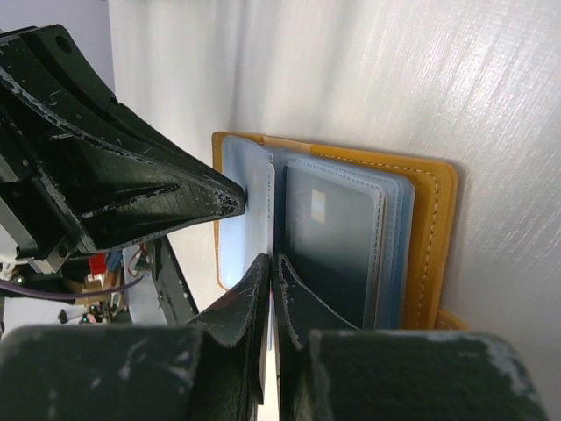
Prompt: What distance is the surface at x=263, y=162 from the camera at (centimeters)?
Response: Roughly 14.8 centimeters.

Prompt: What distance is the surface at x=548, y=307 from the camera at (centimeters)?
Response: Roughly 7.3 centimeters.

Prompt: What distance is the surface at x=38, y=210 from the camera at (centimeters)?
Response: Roughly 15.8 centimeters.

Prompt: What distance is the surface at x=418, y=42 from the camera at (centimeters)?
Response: Roughly 9.0 centimeters.

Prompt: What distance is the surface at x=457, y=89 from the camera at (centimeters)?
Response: Roughly 8.3 centimeters.

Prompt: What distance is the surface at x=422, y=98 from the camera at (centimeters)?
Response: Roughly 9.2 centimeters.

